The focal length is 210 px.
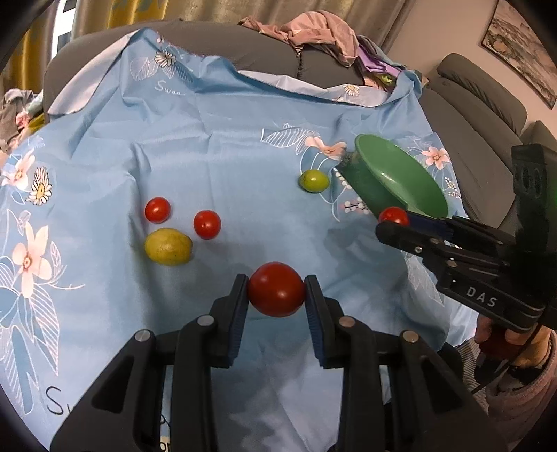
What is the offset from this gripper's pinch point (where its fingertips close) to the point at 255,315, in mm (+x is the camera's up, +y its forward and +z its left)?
(-43, 45, 21)

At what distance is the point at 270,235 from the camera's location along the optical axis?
0.780ft

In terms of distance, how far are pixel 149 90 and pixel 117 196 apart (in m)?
0.35

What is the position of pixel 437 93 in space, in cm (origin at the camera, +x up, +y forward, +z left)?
(67.9, 68.9, -79.9)

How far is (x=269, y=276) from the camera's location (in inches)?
4.24

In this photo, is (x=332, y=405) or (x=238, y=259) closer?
(x=332, y=405)

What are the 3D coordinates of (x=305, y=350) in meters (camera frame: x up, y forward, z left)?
(-0.098, 0.148, -0.020)

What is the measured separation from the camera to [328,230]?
0.27 meters

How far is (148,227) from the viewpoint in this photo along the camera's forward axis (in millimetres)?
191

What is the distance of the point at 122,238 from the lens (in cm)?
15.0

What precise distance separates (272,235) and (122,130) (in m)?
0.31

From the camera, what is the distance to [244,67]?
1.466 ft

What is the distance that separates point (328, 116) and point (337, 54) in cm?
26.9

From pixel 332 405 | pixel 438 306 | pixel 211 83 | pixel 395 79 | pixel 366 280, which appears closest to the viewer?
pixel 332 405

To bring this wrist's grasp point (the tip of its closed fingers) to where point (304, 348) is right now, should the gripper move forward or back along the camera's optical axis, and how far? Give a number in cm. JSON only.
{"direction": "forward", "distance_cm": 1.9}

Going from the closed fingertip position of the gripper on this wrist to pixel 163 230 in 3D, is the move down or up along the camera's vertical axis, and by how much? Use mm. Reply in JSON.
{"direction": "up", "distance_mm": 32}

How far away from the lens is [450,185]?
53.8cm

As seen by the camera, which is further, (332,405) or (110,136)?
(110,136)

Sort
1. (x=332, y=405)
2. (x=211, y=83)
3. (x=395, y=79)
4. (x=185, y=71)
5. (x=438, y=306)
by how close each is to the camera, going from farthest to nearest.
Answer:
(x=395, y=79), (x=211, y=83), (x=185, y=71), (x=438, y=306), (x=332, y=405)

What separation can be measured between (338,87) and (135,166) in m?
0.61

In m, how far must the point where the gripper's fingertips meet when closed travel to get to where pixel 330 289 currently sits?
0.09

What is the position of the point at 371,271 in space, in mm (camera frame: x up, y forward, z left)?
(-47, 212, -99)

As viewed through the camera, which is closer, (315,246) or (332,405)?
(332,405)

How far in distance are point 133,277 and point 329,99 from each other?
2.231ft

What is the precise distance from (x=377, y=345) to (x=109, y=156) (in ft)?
1.03

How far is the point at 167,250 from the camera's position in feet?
0.53

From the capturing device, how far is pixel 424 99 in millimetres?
647
